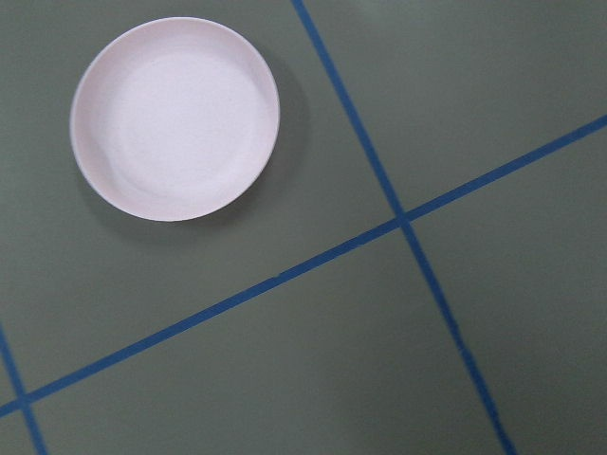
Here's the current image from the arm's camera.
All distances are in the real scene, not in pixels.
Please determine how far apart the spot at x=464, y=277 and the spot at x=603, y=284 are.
Estimated: 13.6 cm.
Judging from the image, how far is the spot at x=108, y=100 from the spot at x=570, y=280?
They're about 48.6 cm apart.
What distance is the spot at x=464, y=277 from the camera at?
Its depth is about 43.1 cm.
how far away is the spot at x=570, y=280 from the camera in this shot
I'd estimate 42.9 cm.
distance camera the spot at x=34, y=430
Around 42.5 cm.
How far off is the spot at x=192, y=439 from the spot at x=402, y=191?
Somewhere around 31.6 cm.
